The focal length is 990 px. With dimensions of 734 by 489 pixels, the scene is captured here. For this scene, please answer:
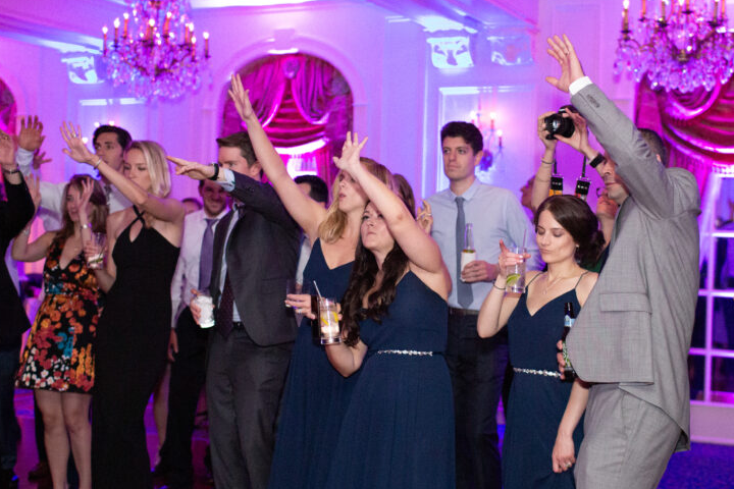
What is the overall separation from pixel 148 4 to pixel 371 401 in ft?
19.6

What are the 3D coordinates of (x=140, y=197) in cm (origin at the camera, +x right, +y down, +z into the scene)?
(-96, -20, 417)

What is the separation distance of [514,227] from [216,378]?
1.64m

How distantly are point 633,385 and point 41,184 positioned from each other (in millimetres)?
3918

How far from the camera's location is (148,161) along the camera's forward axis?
439 centimetres

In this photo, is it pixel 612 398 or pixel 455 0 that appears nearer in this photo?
pixel 612 398

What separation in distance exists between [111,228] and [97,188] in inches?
15.2

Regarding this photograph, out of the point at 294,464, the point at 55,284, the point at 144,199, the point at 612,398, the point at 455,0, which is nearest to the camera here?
the point at 612,398

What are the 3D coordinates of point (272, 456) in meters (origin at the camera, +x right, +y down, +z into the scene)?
(-0.38, 0.85, 3.95)

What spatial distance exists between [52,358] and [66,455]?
0.54m

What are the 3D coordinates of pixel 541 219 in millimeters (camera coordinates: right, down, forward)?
(613, -88, 3480)

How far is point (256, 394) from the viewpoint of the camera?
407 cm

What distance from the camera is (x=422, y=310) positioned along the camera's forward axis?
10.6 feet

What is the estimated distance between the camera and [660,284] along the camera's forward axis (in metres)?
2.86

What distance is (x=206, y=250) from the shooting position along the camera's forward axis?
5.22m

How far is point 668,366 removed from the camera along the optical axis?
2838mm

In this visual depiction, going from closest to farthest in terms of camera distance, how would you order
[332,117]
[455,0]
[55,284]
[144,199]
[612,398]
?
[612,398], [144,199], [55,284], [455,0], [332,117]

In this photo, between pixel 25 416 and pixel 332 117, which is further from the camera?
pixel 332 117

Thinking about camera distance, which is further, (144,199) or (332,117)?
(332,117)

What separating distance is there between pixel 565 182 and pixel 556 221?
5042 millimetres

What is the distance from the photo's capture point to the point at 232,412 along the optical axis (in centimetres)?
425

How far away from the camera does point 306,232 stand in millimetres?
3858

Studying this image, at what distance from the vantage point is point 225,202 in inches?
238
